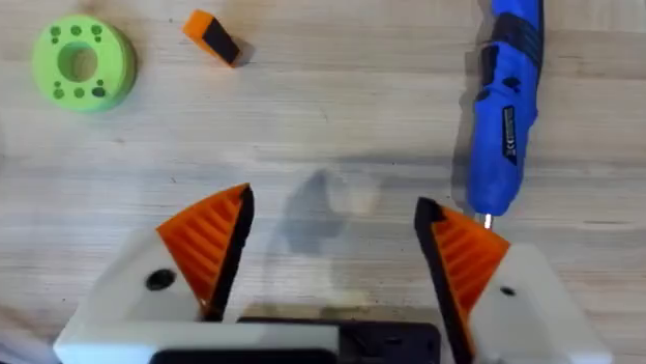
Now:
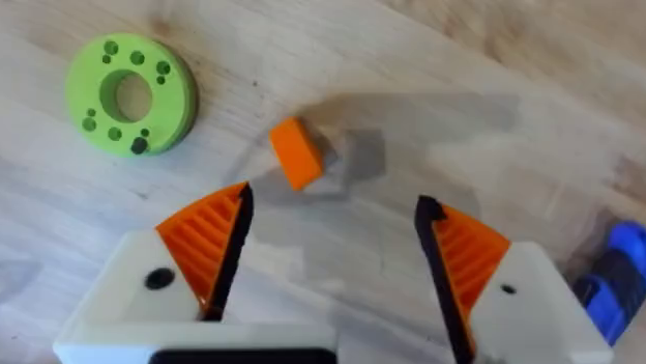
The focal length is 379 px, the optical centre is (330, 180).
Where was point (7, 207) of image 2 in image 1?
[22, 193]
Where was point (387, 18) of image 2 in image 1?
out of view
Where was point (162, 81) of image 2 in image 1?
[98, 39]
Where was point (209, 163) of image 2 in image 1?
[160, 94]
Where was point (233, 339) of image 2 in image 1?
on the gripper
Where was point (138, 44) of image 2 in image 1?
[73, 20]
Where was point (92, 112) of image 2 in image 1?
[58, 83]
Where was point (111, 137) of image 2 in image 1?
[77, 96]
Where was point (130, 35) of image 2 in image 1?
[67, 17]
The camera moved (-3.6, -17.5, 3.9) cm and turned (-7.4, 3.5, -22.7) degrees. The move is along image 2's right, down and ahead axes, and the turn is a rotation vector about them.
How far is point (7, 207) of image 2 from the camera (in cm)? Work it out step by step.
Same point in image 1: (22, 193)
Lens distortion: small
Corrected for the turn = (22, 193) rotated by (7.4, -3.5, 22.7) degrees = (4, 10)
Shift in y = 10 - 207 = -197 px
Pixels from centre = 10 - 180 = -170 px
Depth = (focal length * move down - pixels from centre * move ahead) / shift = (379 * (-17.5) - (-170) * 3.9) / (-197) = (-6632.5 - (-663)) / (-197) = -5969.5 / (-197) = 30.3 cm
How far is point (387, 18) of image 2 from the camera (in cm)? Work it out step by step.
Same point in image 1: out of view, so can't triangulate
Depth by eye: about 28.6 cm
